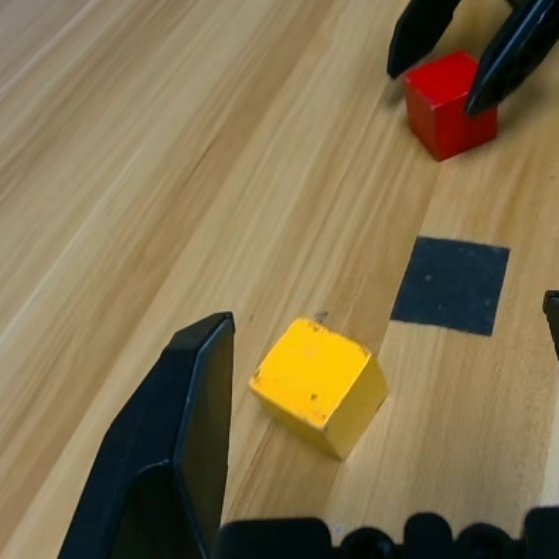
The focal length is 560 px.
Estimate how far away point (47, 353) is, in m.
0.30
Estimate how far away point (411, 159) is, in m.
0.33
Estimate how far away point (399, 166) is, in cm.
33.1
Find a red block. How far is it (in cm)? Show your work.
Position in the image: (438, 87)
Opposite edges: (430, 63), (466, 149)
Apparent size = sqrt((466 - 430)**2 + (149 - 63)**2) = 93 px
Actual size ~ 5.4 cm
Distance from the camera = focal length * actual size / apparent size = 560 * 5.4 / 93 = 32.5 cm
